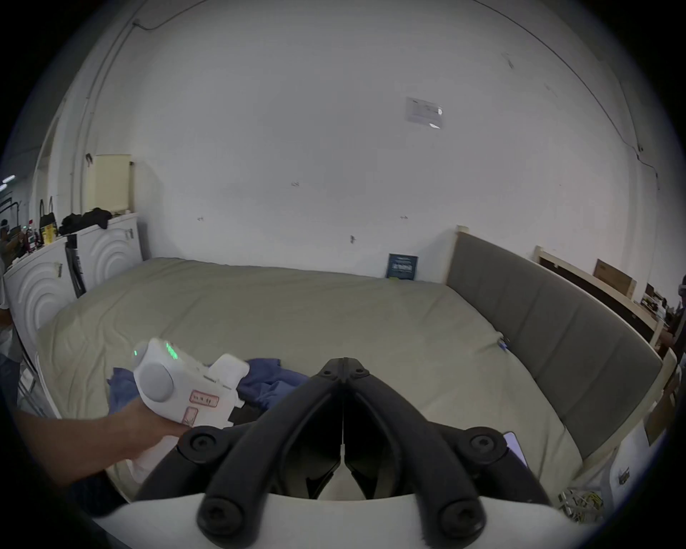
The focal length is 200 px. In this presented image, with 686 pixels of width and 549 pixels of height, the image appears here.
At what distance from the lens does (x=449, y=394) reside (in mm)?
396

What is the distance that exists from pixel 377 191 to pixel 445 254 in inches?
21.88

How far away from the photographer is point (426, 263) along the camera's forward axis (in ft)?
3.808

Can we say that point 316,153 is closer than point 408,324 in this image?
No

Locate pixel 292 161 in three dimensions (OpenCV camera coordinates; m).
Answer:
(-0.275, -0.611, 0.962)

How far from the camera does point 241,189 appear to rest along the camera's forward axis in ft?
3.327

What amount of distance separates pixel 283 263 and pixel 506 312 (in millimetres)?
1137

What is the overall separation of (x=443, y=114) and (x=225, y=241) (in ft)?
4.956

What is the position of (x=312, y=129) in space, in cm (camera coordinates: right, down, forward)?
(-16.6, -77.7, 89.6)

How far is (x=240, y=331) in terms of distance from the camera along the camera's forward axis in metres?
0.561

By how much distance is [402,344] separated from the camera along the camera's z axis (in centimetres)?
57.3

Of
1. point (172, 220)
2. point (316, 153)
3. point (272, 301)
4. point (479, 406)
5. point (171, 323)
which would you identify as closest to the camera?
point (479, 406)

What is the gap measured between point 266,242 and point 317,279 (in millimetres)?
416

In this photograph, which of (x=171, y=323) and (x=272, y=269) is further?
(x=272, y=269)

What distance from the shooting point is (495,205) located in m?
1.002

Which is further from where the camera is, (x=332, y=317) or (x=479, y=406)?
(x=332, y=317)

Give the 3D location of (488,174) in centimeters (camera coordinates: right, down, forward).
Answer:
(88.9, -61.1, 93.6)

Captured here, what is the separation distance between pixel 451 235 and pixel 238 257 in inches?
51.74

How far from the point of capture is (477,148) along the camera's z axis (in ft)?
2.896

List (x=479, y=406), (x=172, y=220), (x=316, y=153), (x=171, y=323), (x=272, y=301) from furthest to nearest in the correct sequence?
(x=172, y=220)
(x=316, y=153)
(x=272, y=301)
(x=171, y=323)
(x=479, y=406)

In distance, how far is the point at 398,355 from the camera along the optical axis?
1.735 feet

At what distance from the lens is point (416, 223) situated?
1.077 meters

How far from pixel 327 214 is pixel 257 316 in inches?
26.15
